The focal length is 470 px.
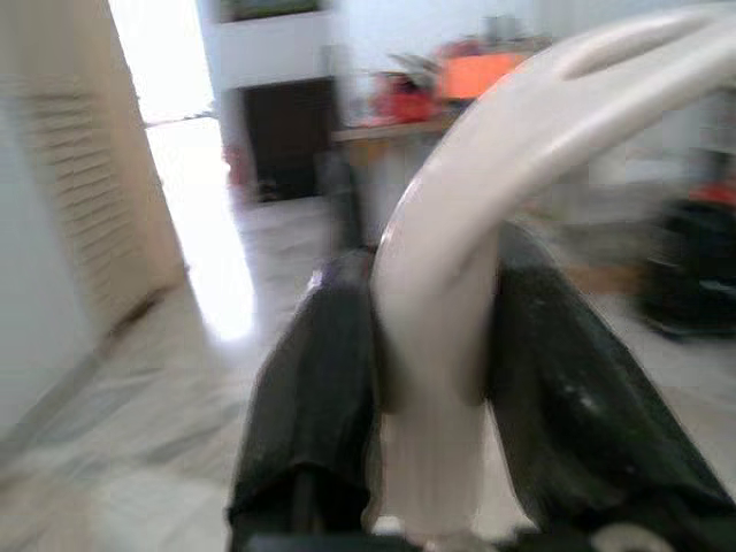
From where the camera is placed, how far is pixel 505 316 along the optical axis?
0.221 feet

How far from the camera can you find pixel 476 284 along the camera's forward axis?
6.6 centimetres

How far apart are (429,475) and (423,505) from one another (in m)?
0.011

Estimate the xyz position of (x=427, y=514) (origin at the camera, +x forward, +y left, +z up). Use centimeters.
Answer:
(9.8, -1.2, -5.1)

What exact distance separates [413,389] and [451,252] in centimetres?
2.5

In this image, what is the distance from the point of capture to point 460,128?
0.214ft

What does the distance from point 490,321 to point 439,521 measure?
0.055m

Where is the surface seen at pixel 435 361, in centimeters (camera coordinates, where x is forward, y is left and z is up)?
(7.1, -1.0, -1.4)

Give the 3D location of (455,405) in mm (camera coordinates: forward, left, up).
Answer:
(78, -15, -23)

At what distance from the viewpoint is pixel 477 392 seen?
0.078 metres

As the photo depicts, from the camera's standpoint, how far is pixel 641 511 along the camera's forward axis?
8.0cm

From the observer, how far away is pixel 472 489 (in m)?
0.098

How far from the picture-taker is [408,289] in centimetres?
6.6

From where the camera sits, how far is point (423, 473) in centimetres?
8.9

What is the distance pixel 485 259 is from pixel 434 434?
0.035 m

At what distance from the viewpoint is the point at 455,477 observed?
0.092 metres
